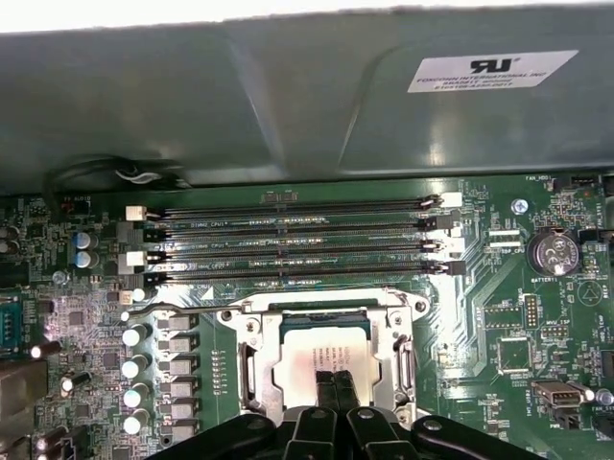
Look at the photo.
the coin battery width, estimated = 0.024m
